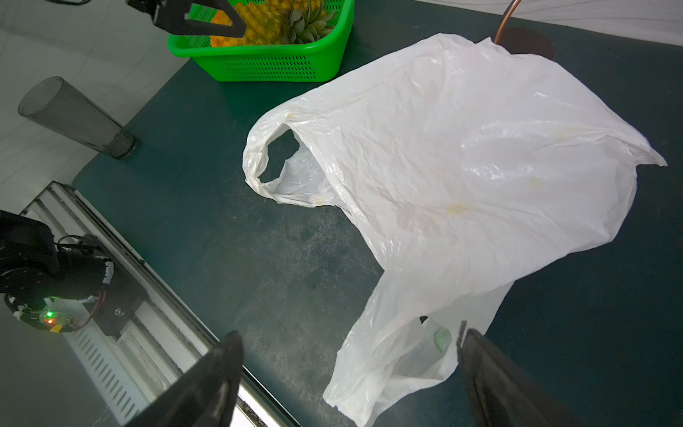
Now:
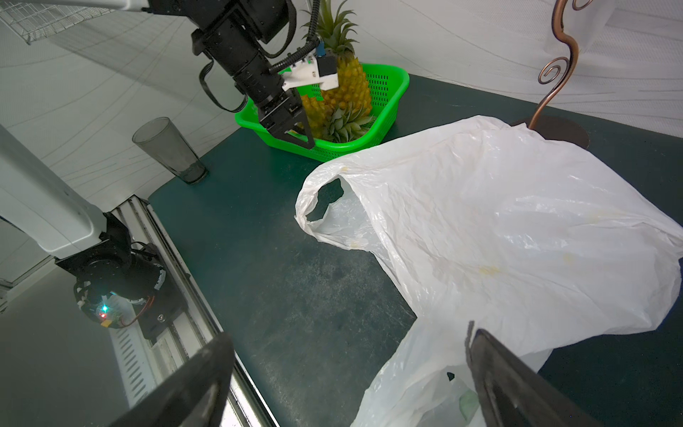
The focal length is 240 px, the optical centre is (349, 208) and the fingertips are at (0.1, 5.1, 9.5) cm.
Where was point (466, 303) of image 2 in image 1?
[432, 248]
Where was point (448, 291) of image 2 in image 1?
[413, 239]
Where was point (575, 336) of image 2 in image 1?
[540, 262]
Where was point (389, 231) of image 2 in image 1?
[347, 183]
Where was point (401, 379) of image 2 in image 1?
[371, 336]
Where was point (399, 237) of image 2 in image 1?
[359, 188]
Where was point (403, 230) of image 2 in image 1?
[363, 180]
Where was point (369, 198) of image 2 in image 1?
[320, 148]
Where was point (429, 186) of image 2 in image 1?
[388, 124]
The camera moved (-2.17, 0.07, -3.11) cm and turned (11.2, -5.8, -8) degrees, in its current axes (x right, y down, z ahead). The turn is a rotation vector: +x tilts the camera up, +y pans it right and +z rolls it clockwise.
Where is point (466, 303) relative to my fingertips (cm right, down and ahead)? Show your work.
Same point in image 1: (432, 248)
Lens distortion: small, but non-square pixels can throw off triangulation
Depth ≈ 21.2 cm
Right of the camera ≈ 10.3 cm
Down from the camera ≈ 7.8 cm
Offset = (right, down, depth) - fingertips = (10.3, 7.8, 21.2) - (0.1, 5.1, 9.5) = (10.2, 2.7, 11.7) cm
Would closing now pinch that exact spot? no
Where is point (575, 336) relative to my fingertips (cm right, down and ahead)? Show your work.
Same point in image 1: (540, 262)
Lens distortion: small, but non-square pixels can throw off triangulation
Depth ≈ 19.5 cm
Right of the camera ≈ 18.4 cm
Down from the camera ≈ 9.7 cm
Offset = (right, down, depth) - fingertips = (18.4, 9.7, 19.5) - (0.1, 5.1, 9.5) = (18.3, 4.6, 10.0) cm
Would closing now pinch that exact spot? no
